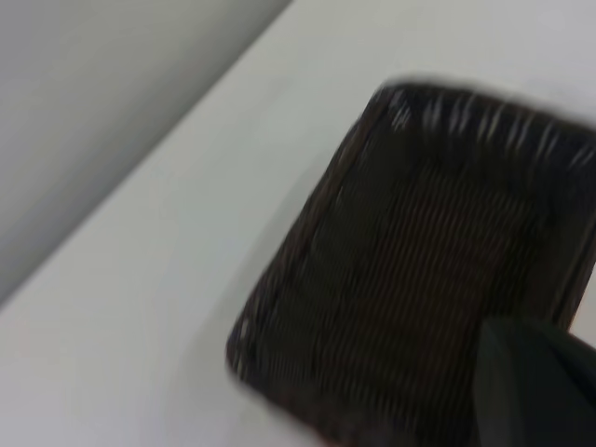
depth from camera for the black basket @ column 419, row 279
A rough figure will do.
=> 55 cm
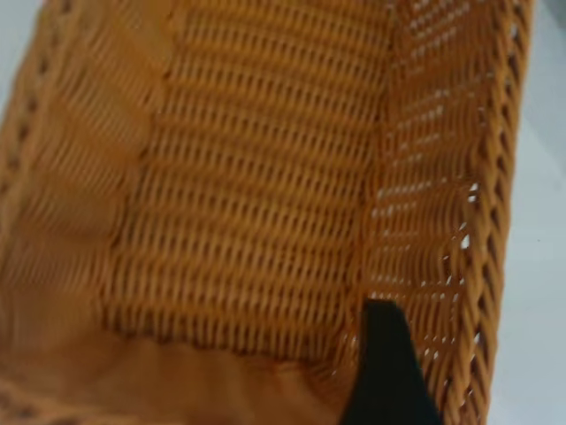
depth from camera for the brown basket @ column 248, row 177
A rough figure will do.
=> 32 cm
